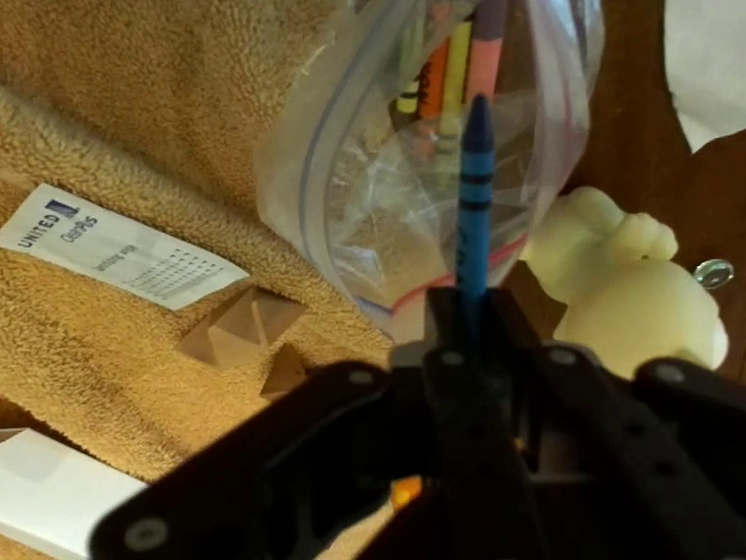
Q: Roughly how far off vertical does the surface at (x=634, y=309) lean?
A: 14 degrees
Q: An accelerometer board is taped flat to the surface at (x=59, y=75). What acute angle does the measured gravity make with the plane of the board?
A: 88 degrees
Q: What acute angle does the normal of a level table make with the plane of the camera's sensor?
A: 44 degrees
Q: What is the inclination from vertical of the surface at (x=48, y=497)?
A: 8 degrees
